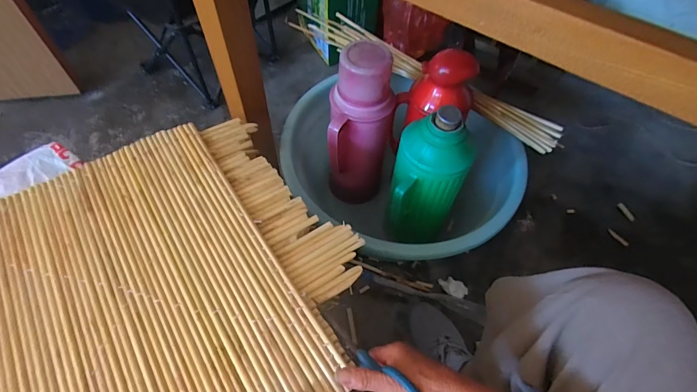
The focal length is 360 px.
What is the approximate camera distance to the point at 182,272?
0.436m

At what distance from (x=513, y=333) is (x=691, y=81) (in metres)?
0.331

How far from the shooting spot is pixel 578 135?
0.922 m

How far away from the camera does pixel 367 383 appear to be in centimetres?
33.8

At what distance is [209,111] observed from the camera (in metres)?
1.017

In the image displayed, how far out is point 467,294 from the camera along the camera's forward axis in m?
0.746

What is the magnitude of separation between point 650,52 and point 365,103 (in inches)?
17.55

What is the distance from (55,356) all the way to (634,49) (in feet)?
1.848

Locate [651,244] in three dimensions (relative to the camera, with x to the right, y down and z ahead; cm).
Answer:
(66.2, 10.7, 79.1)

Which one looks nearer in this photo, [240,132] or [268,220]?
[268,220]

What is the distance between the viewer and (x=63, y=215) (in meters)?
0.467

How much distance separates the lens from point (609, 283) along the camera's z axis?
13.39 inches

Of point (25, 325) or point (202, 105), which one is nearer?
point (25, 325)

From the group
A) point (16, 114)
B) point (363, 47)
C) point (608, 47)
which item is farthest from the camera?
point (16, 114)

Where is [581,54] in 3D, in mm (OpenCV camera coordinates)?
(151, -91, 234)

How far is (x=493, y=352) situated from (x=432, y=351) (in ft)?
0.523

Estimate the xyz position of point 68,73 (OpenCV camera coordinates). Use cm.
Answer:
(-71.7, -31.3, 92.5)

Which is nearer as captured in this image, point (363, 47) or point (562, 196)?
point (363, 47)

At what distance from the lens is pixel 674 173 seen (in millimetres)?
884

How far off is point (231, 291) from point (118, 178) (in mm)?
241

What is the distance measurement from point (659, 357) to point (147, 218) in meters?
0.560

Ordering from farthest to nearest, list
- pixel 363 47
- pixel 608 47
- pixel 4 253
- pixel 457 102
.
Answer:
1. pixel 457 102
2. pixel 363 47
3. pixel 4 253
4. pixel 608 47

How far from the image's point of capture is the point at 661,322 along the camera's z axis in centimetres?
30.4
